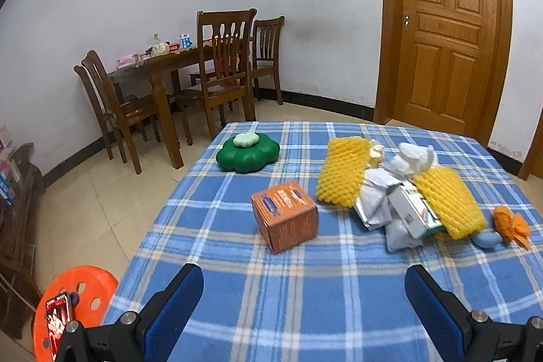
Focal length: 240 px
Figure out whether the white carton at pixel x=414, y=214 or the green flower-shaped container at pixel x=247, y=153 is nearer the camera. white carton
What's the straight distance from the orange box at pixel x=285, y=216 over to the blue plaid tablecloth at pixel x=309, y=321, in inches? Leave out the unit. 3.6
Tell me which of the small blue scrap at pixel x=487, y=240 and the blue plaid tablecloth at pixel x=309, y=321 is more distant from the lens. small blue scrap
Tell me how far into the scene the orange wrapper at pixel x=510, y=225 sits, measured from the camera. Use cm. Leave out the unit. 21.3
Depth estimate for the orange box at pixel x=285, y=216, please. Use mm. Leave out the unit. 206
